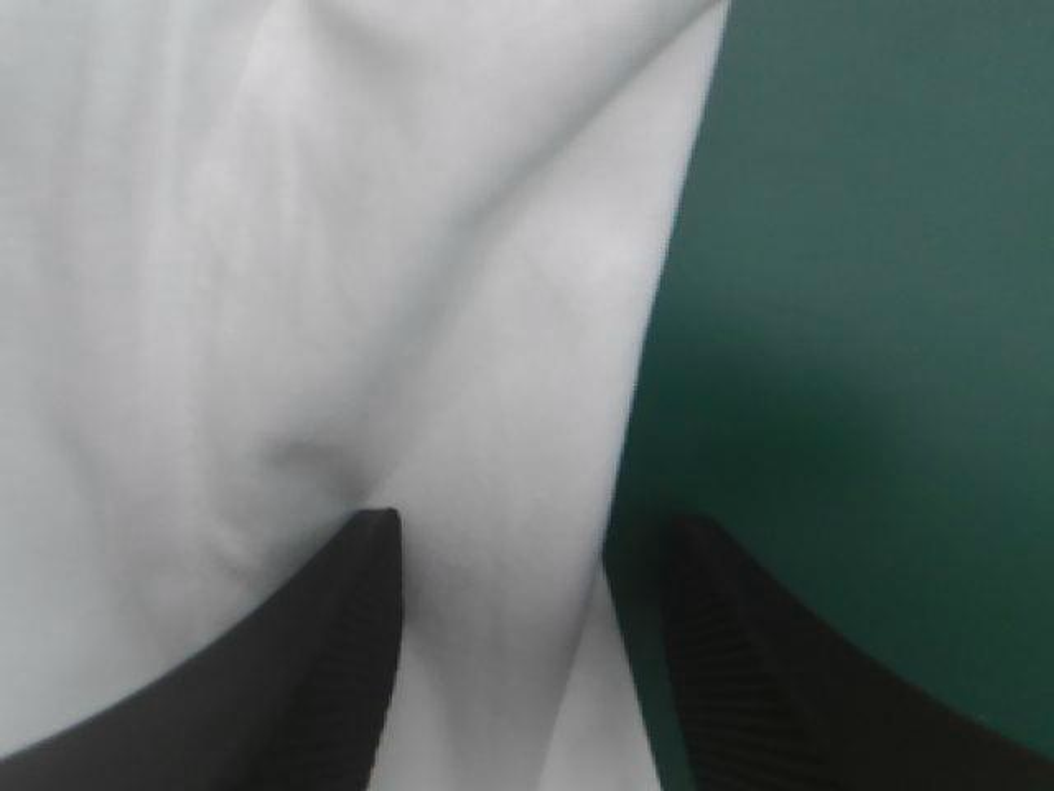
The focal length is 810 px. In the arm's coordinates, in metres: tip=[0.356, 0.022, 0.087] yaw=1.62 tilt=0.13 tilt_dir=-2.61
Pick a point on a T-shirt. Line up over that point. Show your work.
T-shirt: at (330, 295)
Going straight down, the gripper lands at: (535, 546)
Gap right in the picture ≈ -0.031 m
Gap up in the picture ≈ 0.040 m
Picture right, in the arm's axes = (cos(yaw), sin(yaw)) = (cos(1.62), sin(1.62)) = (-0.049, 0.999)
Picture up, in the arm's axes = (-sin(yaw), cos(yaw)) = (-0.999, -0.049)
Move = gap right × picture right + gap up × picture up = -0.031 × (-0.049, 0.999) + 0.040 × (-0.999, -0.049) = (-0.038, -0.033) m
Goal = tip + move = (0.356, 0.022) + (-0.038, -0.033) = (0.318, -0.011) m
Distance to move = √((-0.038)² + (-0.033)²) = 0.050 m
Already lined up (within 0.02 m)? 0.050 ≥ 0.02, so no
